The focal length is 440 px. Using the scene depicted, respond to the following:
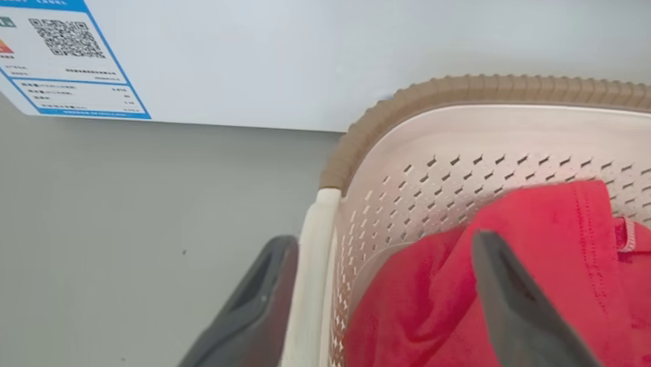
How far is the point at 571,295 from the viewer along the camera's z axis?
19.0 centimetres

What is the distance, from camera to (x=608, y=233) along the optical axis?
0.197 m

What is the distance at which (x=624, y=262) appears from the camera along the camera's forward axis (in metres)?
0.206

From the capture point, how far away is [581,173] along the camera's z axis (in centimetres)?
20.5

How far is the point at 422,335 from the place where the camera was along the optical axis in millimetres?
203

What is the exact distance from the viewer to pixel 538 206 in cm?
20.7

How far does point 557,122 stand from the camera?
0.182 meters

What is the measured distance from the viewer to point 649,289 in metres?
0.203
